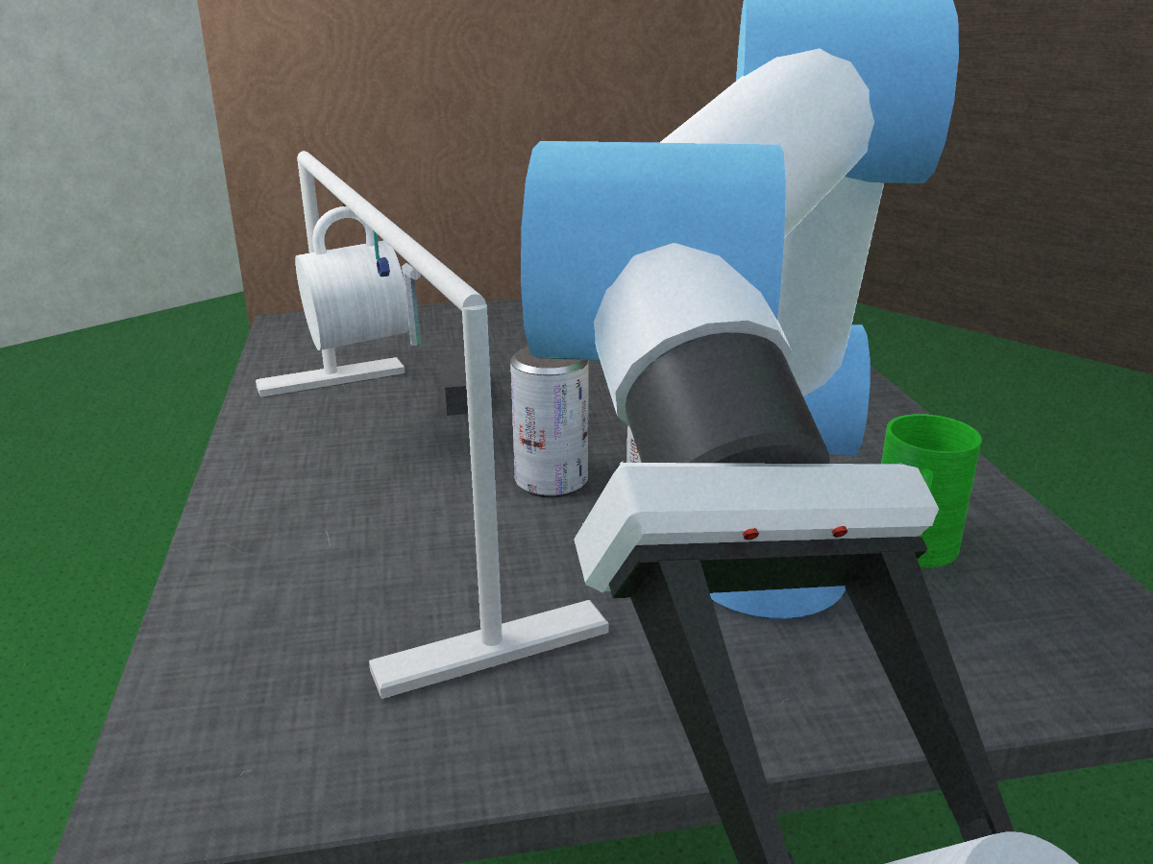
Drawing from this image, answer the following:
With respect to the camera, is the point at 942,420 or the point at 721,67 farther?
the point at 721,67

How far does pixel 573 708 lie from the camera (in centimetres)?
59.9

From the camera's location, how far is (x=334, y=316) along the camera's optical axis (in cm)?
82.1

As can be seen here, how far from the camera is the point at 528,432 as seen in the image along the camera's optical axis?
0.813m

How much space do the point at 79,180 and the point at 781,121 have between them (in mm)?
3138

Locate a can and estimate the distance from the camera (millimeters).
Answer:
(550, 423), 803 millimeters

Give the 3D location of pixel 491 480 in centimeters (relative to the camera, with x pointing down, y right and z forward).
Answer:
(3.0, -5.2, 58.5)

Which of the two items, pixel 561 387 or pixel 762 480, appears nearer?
pixel 762 480

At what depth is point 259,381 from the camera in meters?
1.048

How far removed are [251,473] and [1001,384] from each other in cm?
235.6

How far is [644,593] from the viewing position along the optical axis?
29.6cm

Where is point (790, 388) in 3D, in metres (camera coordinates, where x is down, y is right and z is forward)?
(-0.015, 0.074, 0.329)

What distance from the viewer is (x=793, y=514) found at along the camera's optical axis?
30.4cm

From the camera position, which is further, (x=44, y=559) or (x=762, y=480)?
(x=44, y=559)

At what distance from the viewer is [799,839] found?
1288mm

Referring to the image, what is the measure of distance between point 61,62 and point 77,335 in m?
0.828

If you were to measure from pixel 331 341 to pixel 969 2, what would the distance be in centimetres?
265.4

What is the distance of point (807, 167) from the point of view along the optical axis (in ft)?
1.366
